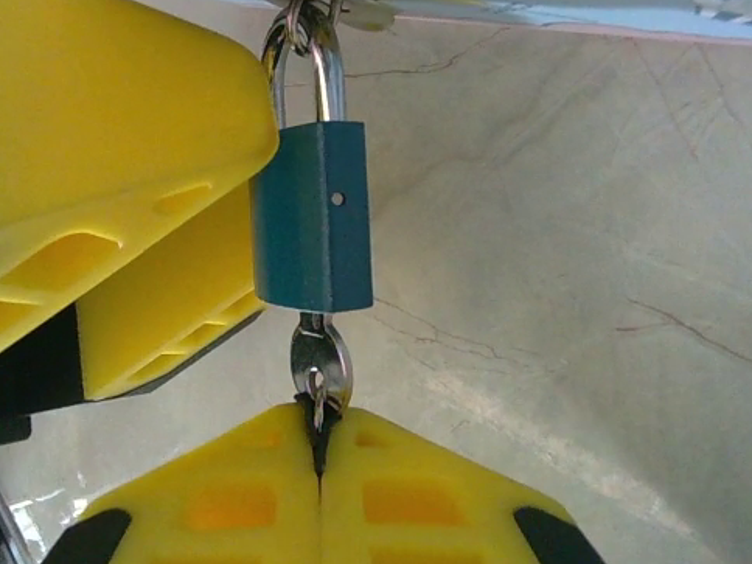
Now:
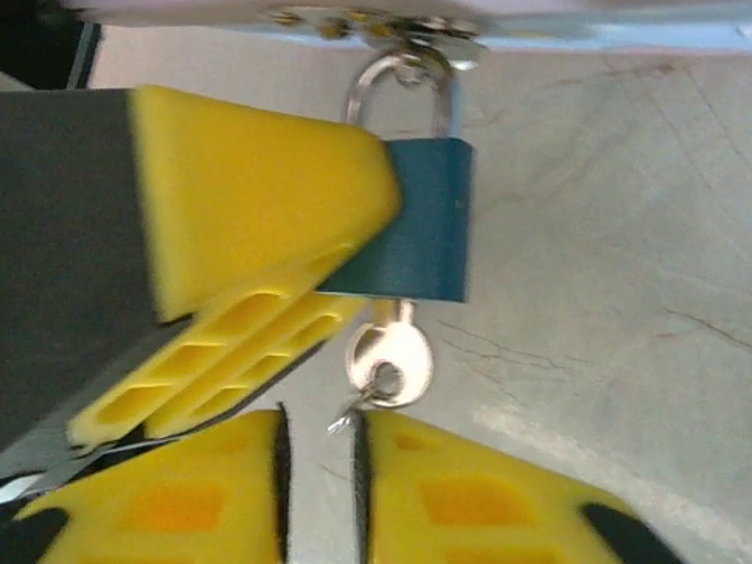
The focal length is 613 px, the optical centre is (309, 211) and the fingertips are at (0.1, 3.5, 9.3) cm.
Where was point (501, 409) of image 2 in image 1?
[433, 399]
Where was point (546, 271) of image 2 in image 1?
[494, 245]
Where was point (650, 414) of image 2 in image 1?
[600, 417]
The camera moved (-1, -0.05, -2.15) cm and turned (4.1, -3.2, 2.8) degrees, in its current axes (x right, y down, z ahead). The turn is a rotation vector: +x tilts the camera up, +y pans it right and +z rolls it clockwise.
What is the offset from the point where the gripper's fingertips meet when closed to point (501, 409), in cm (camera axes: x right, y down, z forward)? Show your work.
Match in image 1: (433, 399)
Lens distortion: small
With the camera's turn undone = (433, 399) rotated by (-4.1, 3.2, -2.8) degrees = (483, 444)
Parallax in y = 444 − 409 = 35 px
Pixels from centre = 444 − 211 = 233 px
Depth = (focal length × move down − pixels from centre × move ahead) ÷ parallax = (613 × (-0.05) − 233 × (-2.15)) ÷ 35 = (-30.65 − (-500.95)) ÷ 35 = 470.3 ÷ 35 = 13.4 cm
Right of the camera = (x − centre x) × depth ÷ focal length = (501 − 309) × 13.4 ÷ 613 = 4.2 cm
Down from the camera = (y − centre y) × depth ÷ focal length = (409 − 211) × 13.4 ÷ 613 = 4.3 cm
Offset = (right, down, depth) − fingertips = (4.2, 4.3, 13.4) − (0.1, 3.5, 9.3) = (4.1, 0.8, 4.1) cm
If I closed now, would that point be between the fingertips? no
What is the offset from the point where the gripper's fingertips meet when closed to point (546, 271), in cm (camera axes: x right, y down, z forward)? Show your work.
Match in image 1: (494, 245)
Lens distortion: small
With the camera's turn undone = (494, 245) rotated by (-4.1, 3.2, -2.8) degrees = (536, 280)
Parallax in x = 536 − 546 = -10 px
Pixels from centre = 536 − 309 = 227 px
Depth = (focal length × move right − pixels from centre × move ahead) ÷ parallax = (613 × (-1) − 227 × (-2.15)) ÷ (-10) = (-613 − (-488.05)) ÷ (-10) = -124.95 ÷ (-10) = 12.5 cm
Right of the camera = (x − centre x) × depth ÷ focal length = (546 − 309) × 12.5 ÷ 613 = 4.8 cm
Down from the camera = (y − centre y) × depth ÷ focal length = (271 − 211) × 12.5 ÷ 613 = 1.2 cm
Offset = (right, down, depth) − fingertips = (4.8, 1.2, 12.5) − (0.1, 3.5, 9.3) = (4.7, -2.3, 3.2) cm
If I closed now, would that point be between the fingertips? no
